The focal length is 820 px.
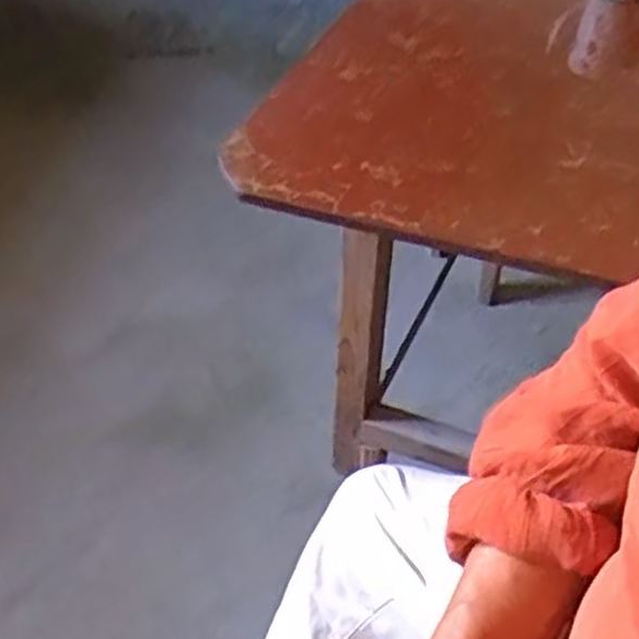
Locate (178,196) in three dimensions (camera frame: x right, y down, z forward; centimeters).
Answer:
(-23.7, -20.5, 141.1)

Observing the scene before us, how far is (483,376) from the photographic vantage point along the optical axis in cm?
133.2

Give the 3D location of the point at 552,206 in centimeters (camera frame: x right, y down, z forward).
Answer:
(16.6, -8.0, 59.5)

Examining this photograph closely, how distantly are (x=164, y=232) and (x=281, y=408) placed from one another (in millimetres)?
348

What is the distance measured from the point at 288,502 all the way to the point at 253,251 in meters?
0.522

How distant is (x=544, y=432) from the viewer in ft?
1.294

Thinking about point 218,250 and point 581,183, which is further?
point 218,250

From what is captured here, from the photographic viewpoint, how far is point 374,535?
2.169 feet

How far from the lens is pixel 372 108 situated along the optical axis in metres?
0.691

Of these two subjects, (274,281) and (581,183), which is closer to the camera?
(581,183)

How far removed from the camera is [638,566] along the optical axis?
0.913ft

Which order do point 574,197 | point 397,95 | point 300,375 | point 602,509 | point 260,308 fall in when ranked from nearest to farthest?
1. point 602,509
2. point 574,197
3. point 397,95
4. point 300,375
5. point 260,308

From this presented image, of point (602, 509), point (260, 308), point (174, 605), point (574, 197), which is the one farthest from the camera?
point (260, 308)

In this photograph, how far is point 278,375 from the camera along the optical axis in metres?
1.326

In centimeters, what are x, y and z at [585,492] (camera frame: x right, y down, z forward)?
(12.2, 8.0, 37.3)

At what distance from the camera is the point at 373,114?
68.6 centimetres

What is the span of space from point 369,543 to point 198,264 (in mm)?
820

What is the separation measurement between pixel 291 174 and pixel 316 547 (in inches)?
12.41

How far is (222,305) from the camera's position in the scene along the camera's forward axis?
4.692 feet

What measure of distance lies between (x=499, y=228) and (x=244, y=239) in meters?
0.941

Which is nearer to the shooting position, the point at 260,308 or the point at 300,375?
the point at 300,375

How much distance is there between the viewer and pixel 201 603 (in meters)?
1.030

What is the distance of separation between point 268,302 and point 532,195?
35.60 inches
